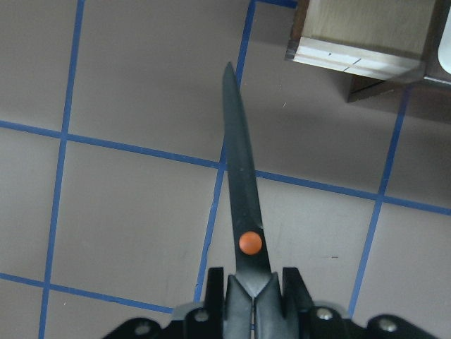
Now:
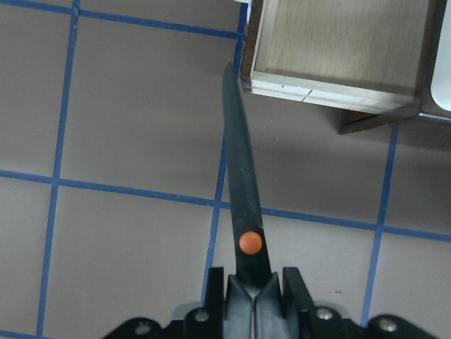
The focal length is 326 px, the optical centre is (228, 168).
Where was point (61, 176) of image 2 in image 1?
[70, 132]
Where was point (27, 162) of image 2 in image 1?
[37, 116]
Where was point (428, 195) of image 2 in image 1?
[431, 169]
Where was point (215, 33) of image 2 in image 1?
out of view
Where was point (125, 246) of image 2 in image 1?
[131, 203]
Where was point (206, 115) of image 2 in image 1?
[214, 77]
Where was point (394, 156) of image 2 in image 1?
[401, 127]
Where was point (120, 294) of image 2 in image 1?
[124, 248]
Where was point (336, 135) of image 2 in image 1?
[344, 102]
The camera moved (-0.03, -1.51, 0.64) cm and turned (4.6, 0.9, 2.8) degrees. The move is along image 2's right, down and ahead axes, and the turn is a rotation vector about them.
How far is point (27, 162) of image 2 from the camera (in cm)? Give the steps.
In image 1: (37, 116)
Lens distortion: small
Corrected for the turn = (37, 116) rotated by (-4.6, -0.9, -2.8) degrees = (30, 152)
Parallax in y = 152 - 162 = -10 px
Pixels from centre = 152 - 168 = -16 px
Depth = (focal length * move down - pixels from centre * move ahead) / parallax = (326 * (-1.51) - (-16) * 0.64) / (-10) = (-492.26 - (-10.24)) / (-10) = -482.02 / (-10) = 48.2 cm
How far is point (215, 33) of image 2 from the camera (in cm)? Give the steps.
In image 1: out of view, so can't triangulate
Depth by eye: about 46.6 cm
